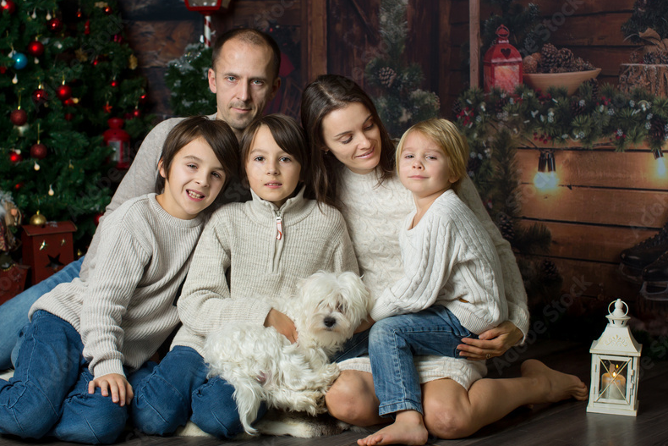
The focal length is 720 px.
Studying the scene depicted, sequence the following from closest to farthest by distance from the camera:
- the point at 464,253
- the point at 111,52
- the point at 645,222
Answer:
the point at 464,253 → the point at 645,222 → the point at 111,52

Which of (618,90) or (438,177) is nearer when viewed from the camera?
(438,177)

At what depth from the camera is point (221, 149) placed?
2.19 metres

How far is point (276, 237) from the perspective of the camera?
219 cm

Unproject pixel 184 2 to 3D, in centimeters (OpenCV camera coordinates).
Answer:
(-90, -134, 429)

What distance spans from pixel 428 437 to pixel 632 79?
200 cm

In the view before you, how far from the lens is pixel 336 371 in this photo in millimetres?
2104

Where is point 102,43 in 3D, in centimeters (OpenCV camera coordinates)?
(-132, -103, 404)

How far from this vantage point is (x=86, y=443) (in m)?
1.96

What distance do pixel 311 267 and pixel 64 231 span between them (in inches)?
79.6

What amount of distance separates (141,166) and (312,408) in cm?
108

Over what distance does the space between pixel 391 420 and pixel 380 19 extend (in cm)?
245

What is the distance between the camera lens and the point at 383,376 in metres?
2.03

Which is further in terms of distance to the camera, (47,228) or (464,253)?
(47,228)

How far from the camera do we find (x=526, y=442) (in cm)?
203

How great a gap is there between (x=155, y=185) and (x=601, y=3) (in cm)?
216

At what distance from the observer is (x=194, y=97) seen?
3988mm

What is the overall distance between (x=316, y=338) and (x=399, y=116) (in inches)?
84.4

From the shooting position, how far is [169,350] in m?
2.25

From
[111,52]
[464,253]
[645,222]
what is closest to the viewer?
[464,253]

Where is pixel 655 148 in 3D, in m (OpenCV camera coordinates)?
(1.40, -0.32, 3.18)

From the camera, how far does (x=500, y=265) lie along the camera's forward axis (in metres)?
2.19

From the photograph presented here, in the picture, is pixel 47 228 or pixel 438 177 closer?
pixel 438 177
